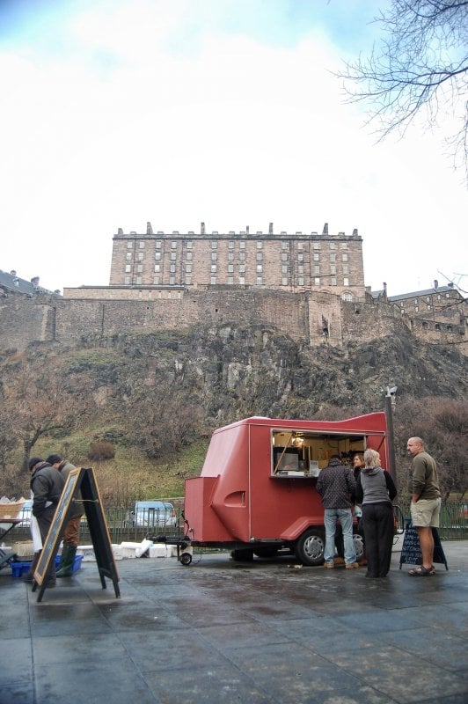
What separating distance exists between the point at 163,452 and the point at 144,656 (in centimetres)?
3939

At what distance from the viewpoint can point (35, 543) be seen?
6.91 meters

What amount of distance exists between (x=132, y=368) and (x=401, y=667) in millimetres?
52881

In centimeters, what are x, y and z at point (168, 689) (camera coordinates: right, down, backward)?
(-36, 183, -299)

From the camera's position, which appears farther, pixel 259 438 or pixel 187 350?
pixel 187 350

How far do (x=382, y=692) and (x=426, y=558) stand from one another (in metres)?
4.42

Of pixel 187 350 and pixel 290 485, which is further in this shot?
pixel 187 350

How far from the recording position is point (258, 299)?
63406mm

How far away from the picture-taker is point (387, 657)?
349 centimetres

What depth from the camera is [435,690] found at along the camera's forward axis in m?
2.95

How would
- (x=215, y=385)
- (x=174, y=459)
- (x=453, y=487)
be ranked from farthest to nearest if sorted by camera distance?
(x=215, y=385)
(x=174, y=459)
(x=453, y=487)

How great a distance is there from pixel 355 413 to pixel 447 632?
42794mm

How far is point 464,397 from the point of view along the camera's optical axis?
5938 centimetres

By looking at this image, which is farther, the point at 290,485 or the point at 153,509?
the point at 153,509

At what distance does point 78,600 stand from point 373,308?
61.6 meters

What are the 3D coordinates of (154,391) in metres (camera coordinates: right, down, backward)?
(-7.47, 3.67, -51.75)

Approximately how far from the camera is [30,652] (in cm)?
361

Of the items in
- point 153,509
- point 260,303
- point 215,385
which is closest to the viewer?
point 153,509

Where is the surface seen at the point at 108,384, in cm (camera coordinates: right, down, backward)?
(-1207, 309, -5309)

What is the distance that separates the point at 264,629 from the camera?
418cm

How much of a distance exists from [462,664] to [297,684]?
1.07 m

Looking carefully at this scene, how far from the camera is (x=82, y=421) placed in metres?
47.2

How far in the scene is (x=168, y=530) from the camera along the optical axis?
51.2ft
